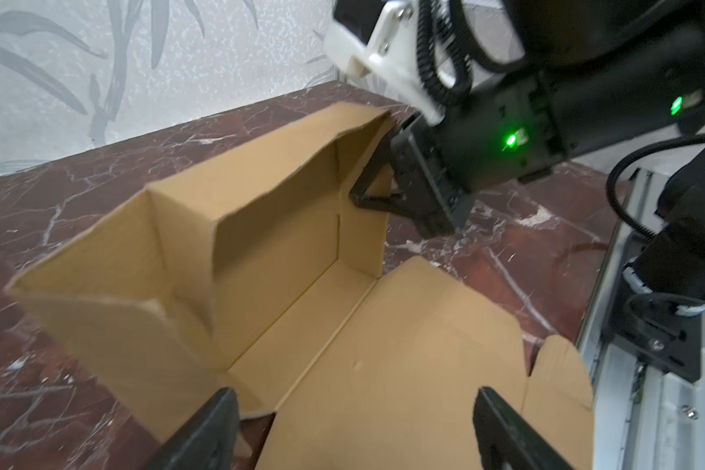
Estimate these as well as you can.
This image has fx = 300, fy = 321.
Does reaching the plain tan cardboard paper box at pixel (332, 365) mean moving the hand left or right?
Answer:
Left.
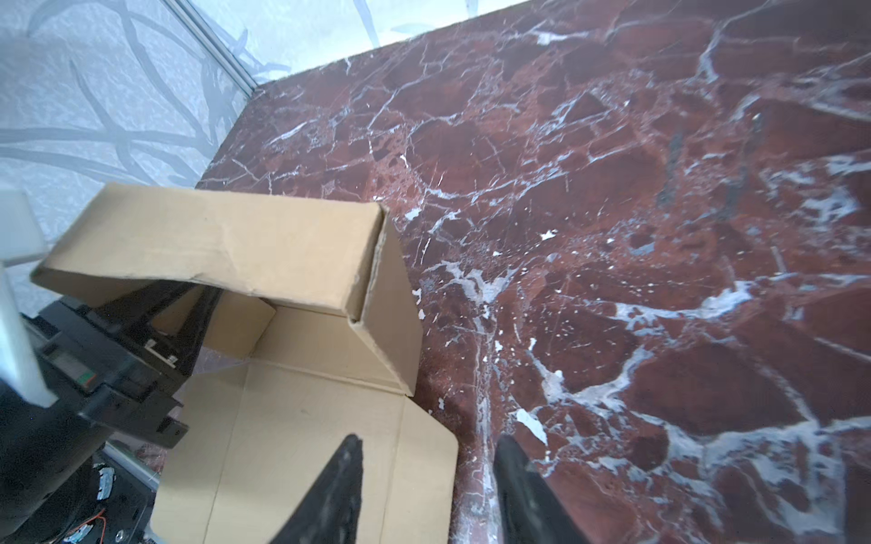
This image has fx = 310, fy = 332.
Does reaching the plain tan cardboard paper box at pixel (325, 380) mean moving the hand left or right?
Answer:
Left.
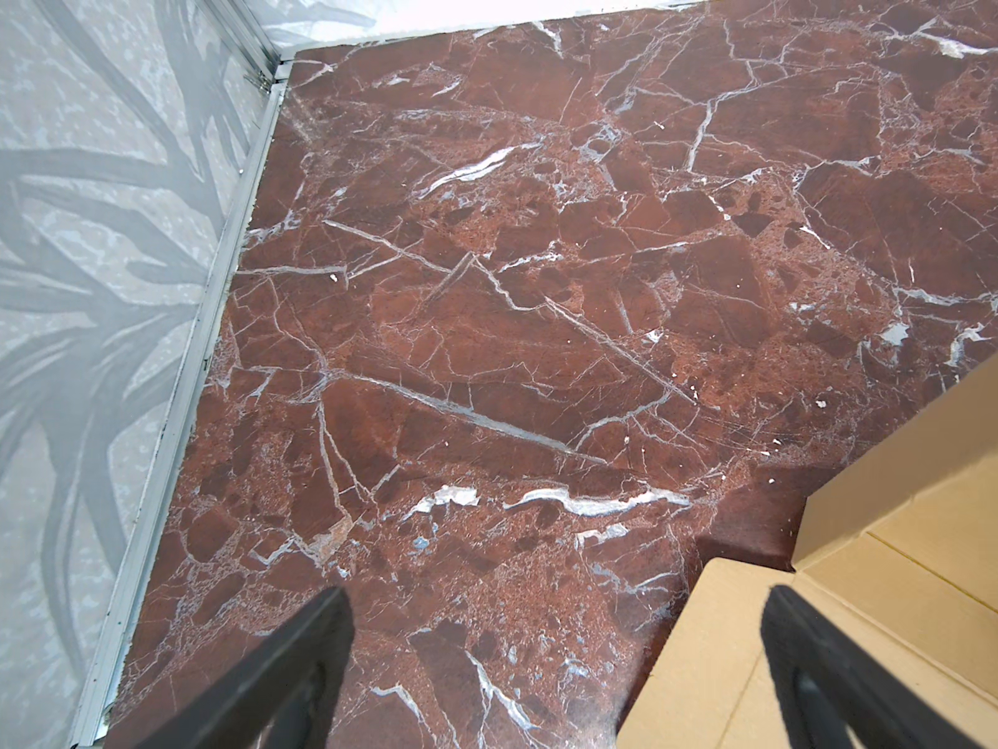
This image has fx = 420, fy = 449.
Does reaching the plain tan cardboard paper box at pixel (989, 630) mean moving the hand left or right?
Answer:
Right.
